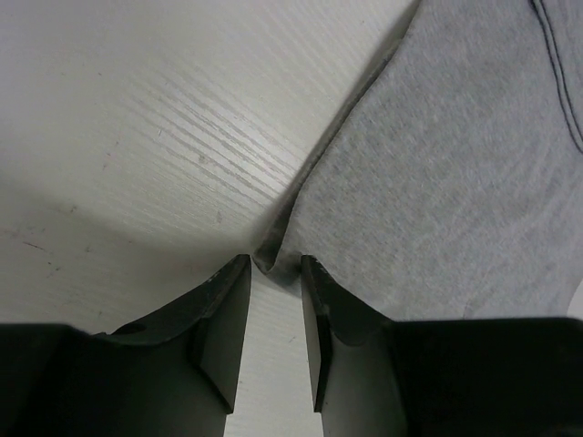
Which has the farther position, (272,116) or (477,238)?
(477,238)

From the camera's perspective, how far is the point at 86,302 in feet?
0.403

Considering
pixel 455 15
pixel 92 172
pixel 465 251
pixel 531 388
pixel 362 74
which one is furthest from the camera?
pixel 465 251

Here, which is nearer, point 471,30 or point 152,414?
point 152,414

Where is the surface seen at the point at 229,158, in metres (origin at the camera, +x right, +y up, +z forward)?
(-0.022, 0.025, 0.139)

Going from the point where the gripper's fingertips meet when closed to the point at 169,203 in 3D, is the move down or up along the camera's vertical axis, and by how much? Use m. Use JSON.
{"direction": "up", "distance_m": 0.024}

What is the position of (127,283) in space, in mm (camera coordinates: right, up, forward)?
(-57, -22, 129)

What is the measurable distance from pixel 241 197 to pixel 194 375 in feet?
0.287

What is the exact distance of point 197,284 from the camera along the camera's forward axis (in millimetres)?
144

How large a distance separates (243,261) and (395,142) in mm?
105

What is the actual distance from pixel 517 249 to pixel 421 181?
15.1 cm

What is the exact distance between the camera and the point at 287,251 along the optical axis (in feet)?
0.530

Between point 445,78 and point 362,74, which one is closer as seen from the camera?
point 362,74

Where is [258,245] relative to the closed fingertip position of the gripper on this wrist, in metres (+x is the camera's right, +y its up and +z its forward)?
(-0.007, 0.007, 0.006)

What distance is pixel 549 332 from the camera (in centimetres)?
3.3

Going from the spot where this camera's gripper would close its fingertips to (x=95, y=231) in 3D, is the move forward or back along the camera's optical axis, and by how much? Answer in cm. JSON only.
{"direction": "back", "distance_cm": 3.0}

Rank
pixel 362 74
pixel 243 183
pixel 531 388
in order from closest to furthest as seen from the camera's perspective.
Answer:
pixel 531 388, pixel 243 183, pixel 362 74

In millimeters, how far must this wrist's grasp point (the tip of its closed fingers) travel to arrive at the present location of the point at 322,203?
38

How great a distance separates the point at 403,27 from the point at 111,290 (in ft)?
0.582

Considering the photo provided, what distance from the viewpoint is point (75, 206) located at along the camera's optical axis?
0.114 m

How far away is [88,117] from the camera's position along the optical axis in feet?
0.365

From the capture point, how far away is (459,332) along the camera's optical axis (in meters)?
0.033

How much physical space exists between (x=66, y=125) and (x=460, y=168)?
8.28 inches

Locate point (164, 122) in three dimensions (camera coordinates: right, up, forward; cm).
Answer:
(-4.2, 3.5, 12.3)

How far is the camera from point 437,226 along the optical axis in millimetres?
218

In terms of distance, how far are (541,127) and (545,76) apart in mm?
36

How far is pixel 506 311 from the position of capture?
0.982 ft
